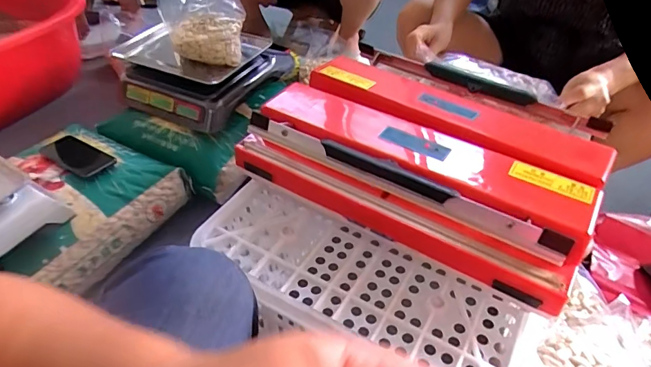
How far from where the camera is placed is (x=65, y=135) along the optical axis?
101.8cm

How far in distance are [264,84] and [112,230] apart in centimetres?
51.3

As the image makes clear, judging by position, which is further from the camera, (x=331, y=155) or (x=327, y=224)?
(x=327, y=224)

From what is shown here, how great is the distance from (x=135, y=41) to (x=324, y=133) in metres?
0.892

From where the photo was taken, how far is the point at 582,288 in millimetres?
765

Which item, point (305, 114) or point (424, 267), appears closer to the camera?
point (424, 267)

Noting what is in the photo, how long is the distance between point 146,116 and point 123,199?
0.298m

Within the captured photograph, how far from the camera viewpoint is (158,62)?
111.9 cm

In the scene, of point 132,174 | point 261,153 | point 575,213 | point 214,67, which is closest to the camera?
point 575,213

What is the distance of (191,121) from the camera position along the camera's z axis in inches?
42.06

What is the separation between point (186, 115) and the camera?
3.575ft

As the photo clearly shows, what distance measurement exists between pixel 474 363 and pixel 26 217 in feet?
2.474

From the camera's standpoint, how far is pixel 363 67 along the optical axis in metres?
0.773

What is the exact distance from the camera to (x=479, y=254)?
482 millimetres

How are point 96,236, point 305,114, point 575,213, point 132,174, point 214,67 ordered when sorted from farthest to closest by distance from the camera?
point 214,67
point 132,174
point 96,236
point 305,114
point 575,213

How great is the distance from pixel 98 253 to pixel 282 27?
3.952 ft

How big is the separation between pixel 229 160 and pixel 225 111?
148mm

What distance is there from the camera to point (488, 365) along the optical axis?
0.452 meters

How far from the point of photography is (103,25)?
69.47 inches

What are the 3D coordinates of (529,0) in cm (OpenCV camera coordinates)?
(44.5, -39.9, 96.9)

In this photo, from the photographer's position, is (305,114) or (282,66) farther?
(282,66)

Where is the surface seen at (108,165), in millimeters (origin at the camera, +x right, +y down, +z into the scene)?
(-459, -38, 931)

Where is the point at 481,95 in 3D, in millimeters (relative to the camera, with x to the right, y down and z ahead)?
(243, -138, 693)
